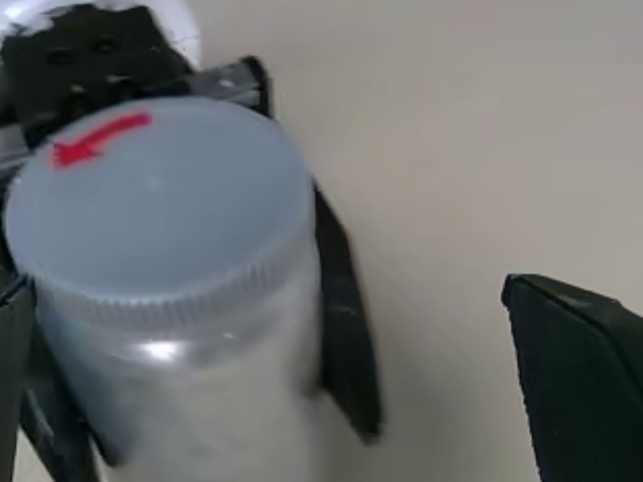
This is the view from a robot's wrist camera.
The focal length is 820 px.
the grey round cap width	5 cm.
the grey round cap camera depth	13 cm.
